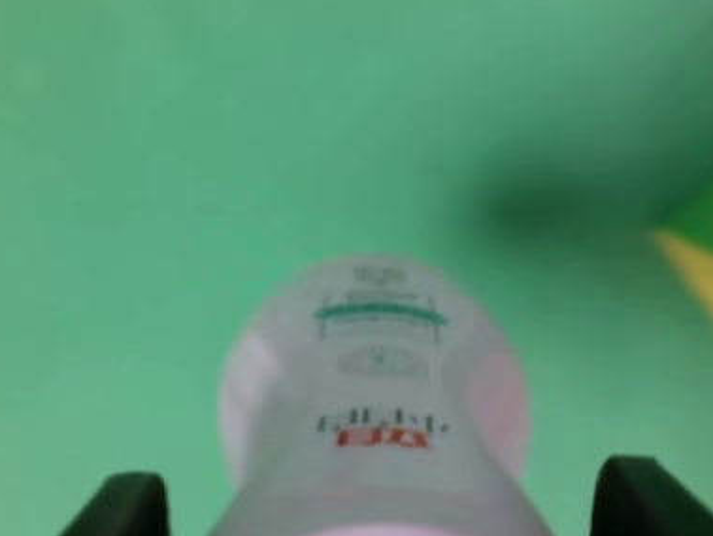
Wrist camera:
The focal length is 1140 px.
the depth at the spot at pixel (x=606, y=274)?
Looks like 0.344 metres.
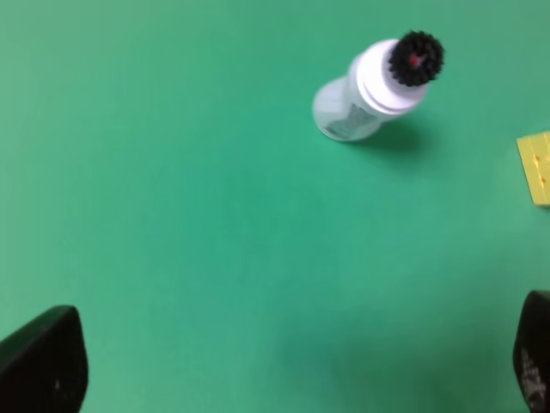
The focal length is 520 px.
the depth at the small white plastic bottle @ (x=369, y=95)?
Looks like 0.286 metres.
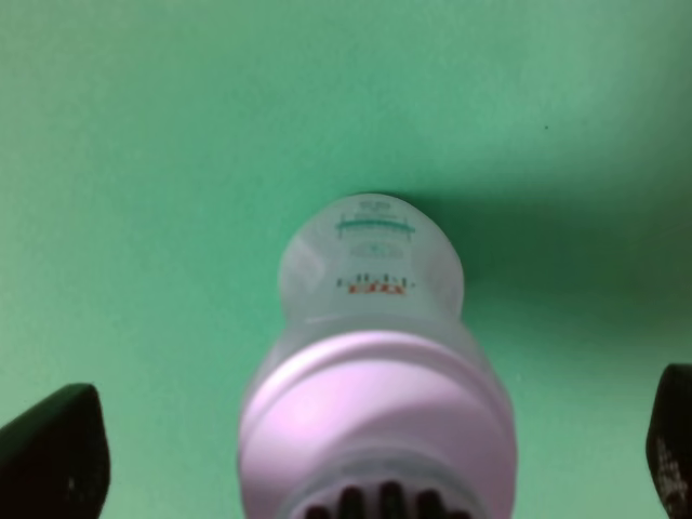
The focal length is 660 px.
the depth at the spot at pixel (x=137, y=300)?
Looks like 0.219 metres.
